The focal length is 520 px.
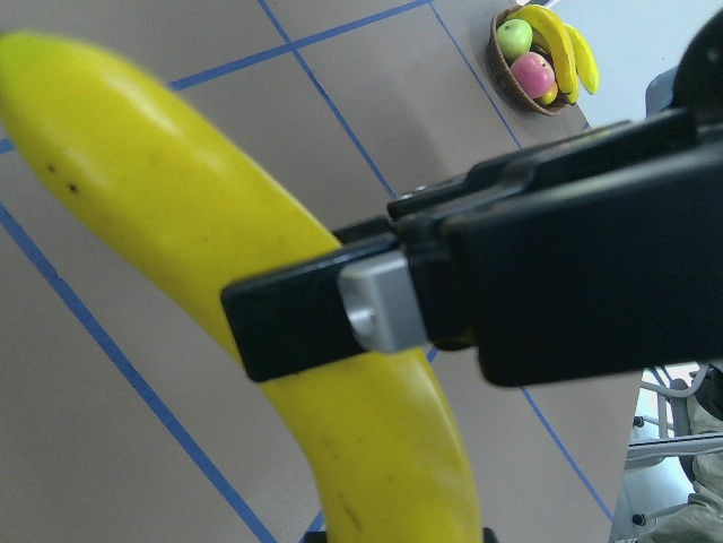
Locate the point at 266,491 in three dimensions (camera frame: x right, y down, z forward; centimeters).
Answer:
(-8.0, 18.2, 43.9)

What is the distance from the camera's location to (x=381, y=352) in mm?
97

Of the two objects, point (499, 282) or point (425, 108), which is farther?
point (425, 108)

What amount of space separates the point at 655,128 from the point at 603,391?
87.1cm

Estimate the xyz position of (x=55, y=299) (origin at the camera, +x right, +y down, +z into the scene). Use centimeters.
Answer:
(-22.3, 1.9, 38.1)

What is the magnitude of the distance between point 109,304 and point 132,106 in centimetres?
33.2

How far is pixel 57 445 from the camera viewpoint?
353 mm

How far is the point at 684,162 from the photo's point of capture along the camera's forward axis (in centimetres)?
7.4

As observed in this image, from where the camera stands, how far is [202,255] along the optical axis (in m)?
0.114

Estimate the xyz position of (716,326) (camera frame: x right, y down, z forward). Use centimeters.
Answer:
(5.2, 0.8, 7.7)

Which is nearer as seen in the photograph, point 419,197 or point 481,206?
point 481,206

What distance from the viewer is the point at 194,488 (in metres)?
0.403

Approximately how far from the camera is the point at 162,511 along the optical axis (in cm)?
38.2

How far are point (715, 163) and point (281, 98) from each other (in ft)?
1.893

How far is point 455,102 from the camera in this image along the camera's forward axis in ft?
2.839

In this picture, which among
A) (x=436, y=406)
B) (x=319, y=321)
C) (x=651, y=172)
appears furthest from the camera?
(x=436, y=406)

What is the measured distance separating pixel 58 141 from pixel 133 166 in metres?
0.017

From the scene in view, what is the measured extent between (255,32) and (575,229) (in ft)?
2.021

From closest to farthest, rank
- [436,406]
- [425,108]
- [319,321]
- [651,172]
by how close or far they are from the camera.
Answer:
[651,172]
[319,321]
[436,406]
[425,108]

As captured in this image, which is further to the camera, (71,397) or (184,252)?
(71,397)

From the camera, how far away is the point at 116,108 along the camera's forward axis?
0.111 metres

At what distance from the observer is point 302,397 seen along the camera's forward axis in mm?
129

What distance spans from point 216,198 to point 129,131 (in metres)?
0.023
